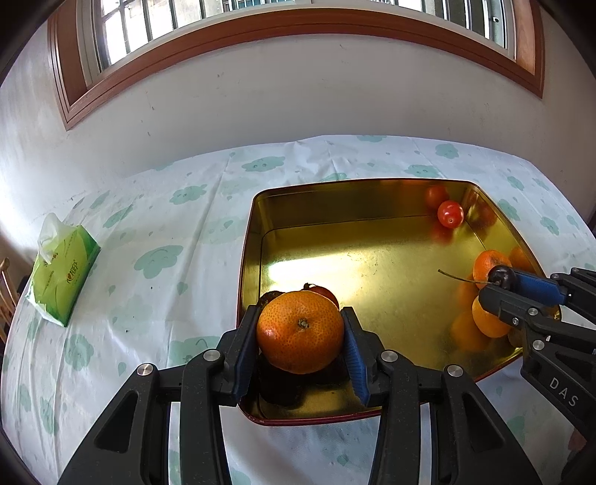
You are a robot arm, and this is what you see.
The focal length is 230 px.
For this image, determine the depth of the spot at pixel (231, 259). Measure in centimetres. 21 cm from the camera.
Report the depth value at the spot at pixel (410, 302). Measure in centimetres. That's 17 cm.
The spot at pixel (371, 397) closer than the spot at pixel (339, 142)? yep
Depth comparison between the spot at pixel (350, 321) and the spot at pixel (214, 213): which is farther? That would be the spot at pixel (214, 213).
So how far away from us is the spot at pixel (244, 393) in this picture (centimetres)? Looks like 7 cm.
